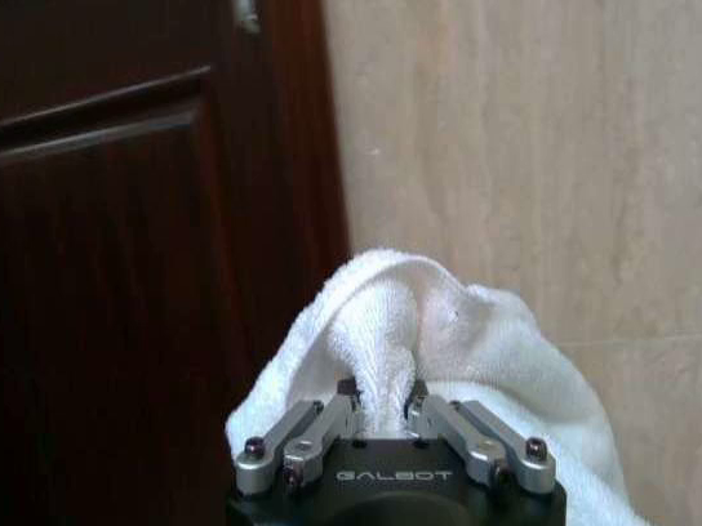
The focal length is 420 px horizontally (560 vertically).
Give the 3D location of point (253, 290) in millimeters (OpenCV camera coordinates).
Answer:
(-118, 25, 510)

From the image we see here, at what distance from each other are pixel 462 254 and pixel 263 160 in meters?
0.23

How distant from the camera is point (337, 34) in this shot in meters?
0.45

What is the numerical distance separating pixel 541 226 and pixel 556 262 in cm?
3.4

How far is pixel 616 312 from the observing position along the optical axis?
1.435 feet

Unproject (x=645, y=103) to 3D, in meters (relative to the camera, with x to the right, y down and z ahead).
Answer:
(0.288, -0.117, 0.394)

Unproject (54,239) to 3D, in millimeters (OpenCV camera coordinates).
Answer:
(-394, -24, 558)

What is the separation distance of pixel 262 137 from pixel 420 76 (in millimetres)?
178

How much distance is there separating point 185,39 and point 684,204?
0.54m

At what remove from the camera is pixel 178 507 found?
0.62 m

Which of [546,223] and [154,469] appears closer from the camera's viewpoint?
[546,223]

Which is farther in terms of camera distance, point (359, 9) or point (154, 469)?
point (154, 469)

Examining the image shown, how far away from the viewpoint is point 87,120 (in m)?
0.51

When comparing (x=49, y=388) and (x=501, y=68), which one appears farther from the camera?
(x=49, y=388)

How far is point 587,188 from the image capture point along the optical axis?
422 mm

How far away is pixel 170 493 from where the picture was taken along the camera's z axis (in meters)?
0.61

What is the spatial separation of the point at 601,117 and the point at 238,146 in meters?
0.38

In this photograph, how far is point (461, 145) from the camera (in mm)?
443

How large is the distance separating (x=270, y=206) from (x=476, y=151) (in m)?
0.23

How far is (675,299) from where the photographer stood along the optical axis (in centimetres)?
42.2

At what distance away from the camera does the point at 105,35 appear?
0.48m
